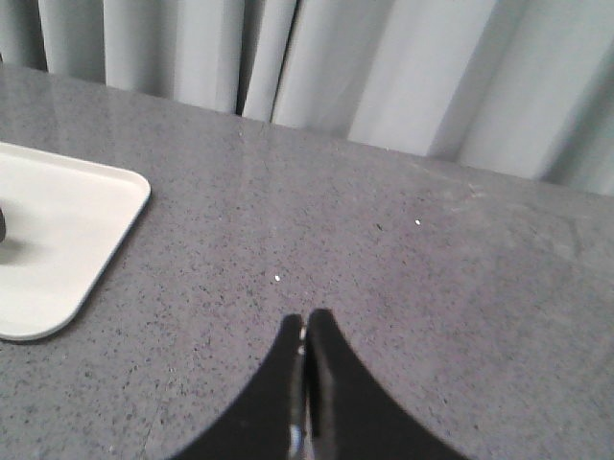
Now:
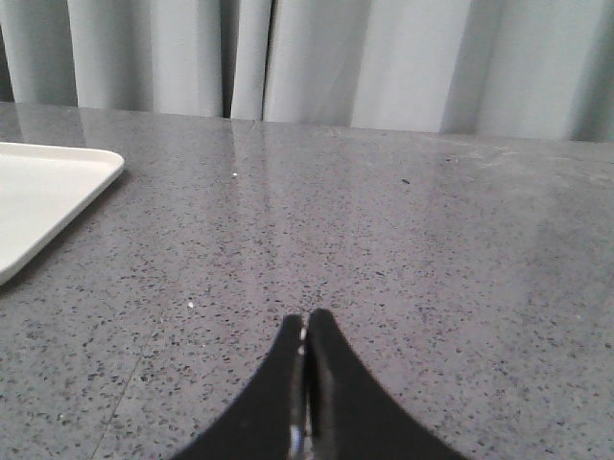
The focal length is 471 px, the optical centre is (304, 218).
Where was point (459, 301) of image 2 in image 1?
[384, 371]
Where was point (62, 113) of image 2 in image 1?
[93, 96]
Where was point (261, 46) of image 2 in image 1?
[278, 60]
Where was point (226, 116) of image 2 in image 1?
[239, 112]
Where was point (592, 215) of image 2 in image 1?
[517, 285]
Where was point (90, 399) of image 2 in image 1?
[129, 434]
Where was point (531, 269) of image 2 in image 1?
[446, 344]
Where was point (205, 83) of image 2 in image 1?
[224, 84]
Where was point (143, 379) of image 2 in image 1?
[162, 421]
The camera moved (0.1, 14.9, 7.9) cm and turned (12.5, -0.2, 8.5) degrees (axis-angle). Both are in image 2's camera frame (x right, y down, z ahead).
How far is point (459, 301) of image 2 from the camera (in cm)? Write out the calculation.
Match in image 1: (384, 371)
Lens distortion: small
With the camera's turn undone = (384, 371) rotated by (-12.5, 0.2, -8.5) degrees = (426, 479)
Disparity in y = 479 − 301 = 178 px
Pixels from centre = 479 − 218 = 261 px
Depth = (focal length × move down − pixels from centre × move ahead) ÷ disparity = (471 × 14.9 − 261 × 7.9) ÷ 178 = (7017.9 − 2061.9) ÷ 178 = 4956 ÷ 178 = 27.8 cm
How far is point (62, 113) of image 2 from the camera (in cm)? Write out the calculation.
Match in image 1: (93, 96)
Lens distortion: small
With the camera's turn undone = (93, 96) rotated by (-12.5, 0.2, -8.5) degrees = (92, 232)
Disparity in y = 232 − 113 = 119 px
Pixels from centre = 232 − 218 = 14 px
Depth = (focal length × move down − pixels from centre × move ahead) ÷ disparity = (471 × 14.9 − 14 × 7.9) ÷ 119 = (7017.9 − 110.6) ÷ 119 = 6907.3 ÷ 119 = 58.0 cm
